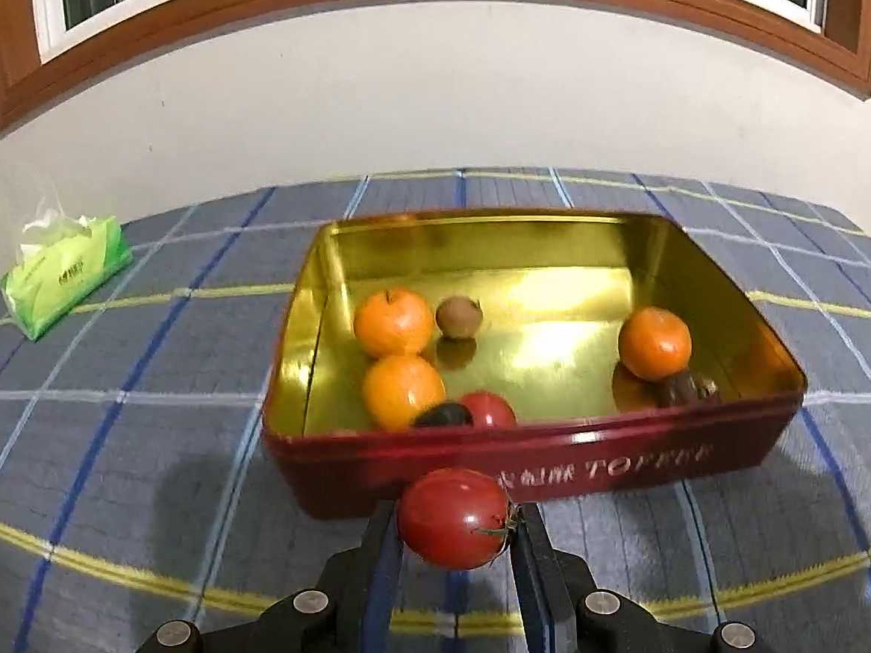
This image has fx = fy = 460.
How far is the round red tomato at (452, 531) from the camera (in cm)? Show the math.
True size ≈ 2.6 cm
Opposite edges: (452, 468), (452, 570)
Size in pixels = 570 - 468 = 102 px
Depth = focal length × true size / size in pixels = 460 × 2.6 / 102 = 11.7 cm
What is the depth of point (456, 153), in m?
0.576
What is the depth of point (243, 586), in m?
0.161
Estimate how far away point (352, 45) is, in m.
0.455
